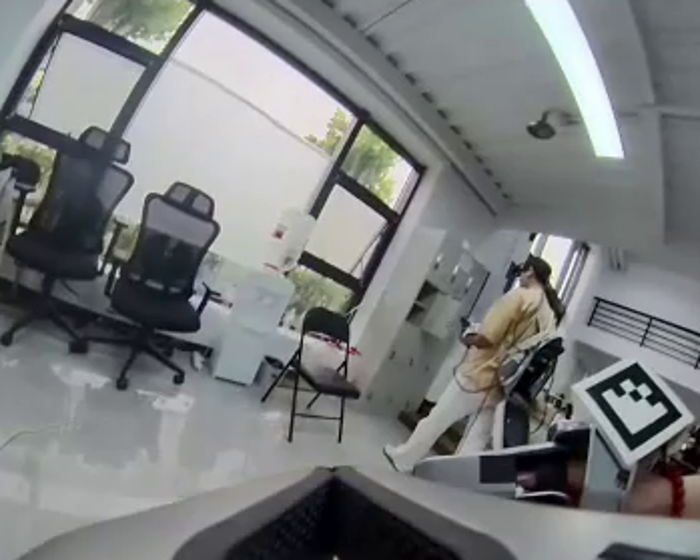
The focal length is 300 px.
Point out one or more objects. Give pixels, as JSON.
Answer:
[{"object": "ceiling light strip", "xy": [580, 65]}]

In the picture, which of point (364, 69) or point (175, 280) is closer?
point (175, 280)

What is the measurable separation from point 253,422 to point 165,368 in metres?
0.648

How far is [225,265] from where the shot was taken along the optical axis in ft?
7.568

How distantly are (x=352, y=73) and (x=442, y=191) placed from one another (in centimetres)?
141.3

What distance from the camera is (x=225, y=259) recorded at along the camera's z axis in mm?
2296

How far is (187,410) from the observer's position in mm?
1341

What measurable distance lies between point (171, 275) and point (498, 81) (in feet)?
8.546

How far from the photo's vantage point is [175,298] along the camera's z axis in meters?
1.652

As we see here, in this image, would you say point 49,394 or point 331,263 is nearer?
point 49,394

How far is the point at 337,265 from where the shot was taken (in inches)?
115.28

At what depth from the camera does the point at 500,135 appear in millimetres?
2497

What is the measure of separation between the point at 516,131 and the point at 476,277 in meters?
1.412

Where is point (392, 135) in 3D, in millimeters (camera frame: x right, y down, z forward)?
(415, -1394, 2829)

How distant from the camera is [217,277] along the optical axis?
2.294 m

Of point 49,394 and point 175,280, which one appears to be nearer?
point 49,394

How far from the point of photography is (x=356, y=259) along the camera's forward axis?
303.6 cm

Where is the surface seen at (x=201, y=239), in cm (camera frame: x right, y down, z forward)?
(-92.7, -27.1, 177.8)
